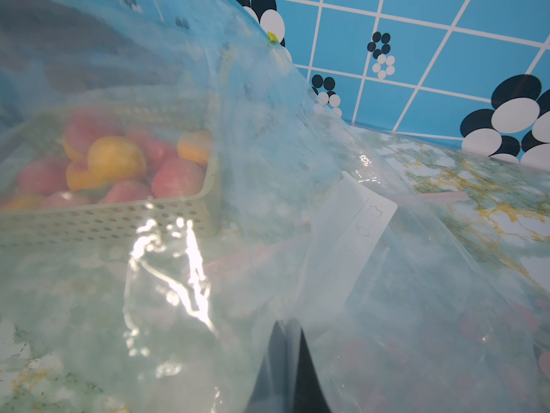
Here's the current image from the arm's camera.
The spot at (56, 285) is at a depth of twenty-seven centimetres.
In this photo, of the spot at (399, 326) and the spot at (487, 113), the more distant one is the spot at (487, 113).
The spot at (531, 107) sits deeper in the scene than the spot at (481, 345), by thirteen centimetres.
